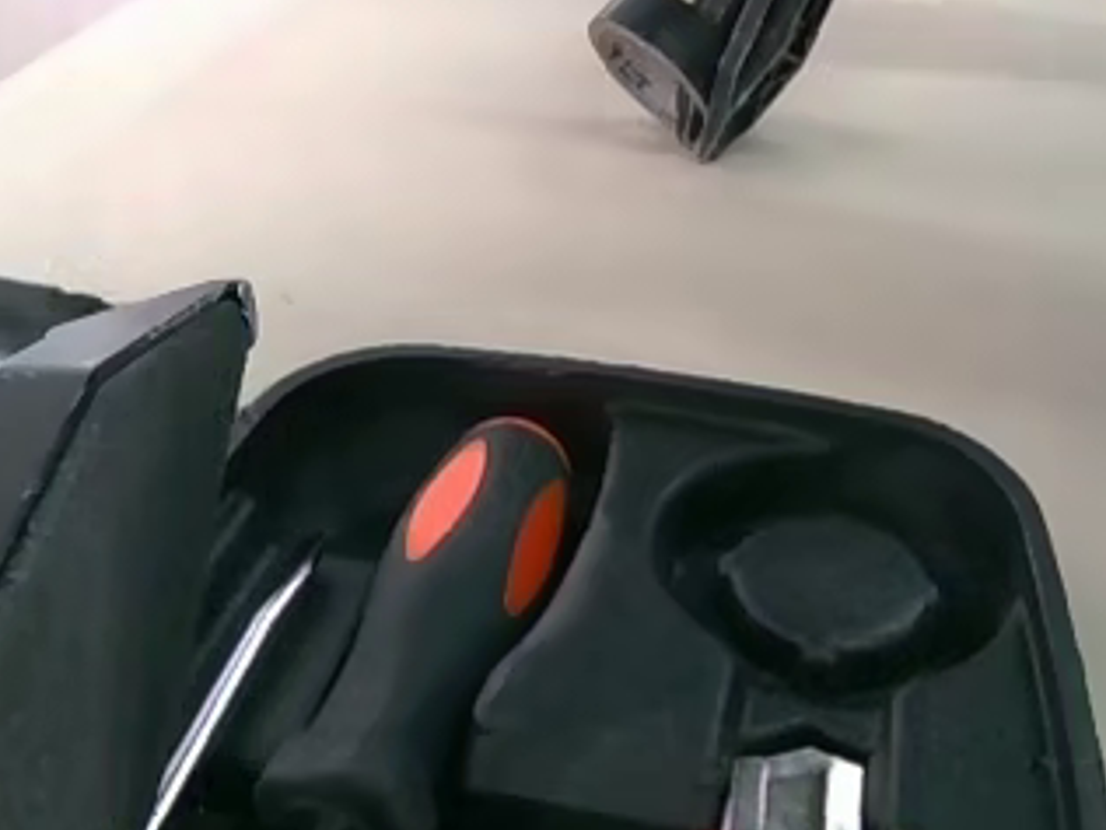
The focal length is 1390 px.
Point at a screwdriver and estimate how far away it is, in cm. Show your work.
Position in the image: (470, 562)
Opposite edges: (308, 722), (436, 786)
Span in the image = sqrt((436 - 308)^2 + (786 - 722)^2) = 143 px
Physical span ≈ 2.1 cm
Distance from the camera = focal length * physical span / span in the image = 1390 * 2.1 / 143 = 20.4 cm
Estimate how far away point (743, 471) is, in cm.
25.2
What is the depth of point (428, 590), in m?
0.21
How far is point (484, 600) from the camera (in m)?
0.22
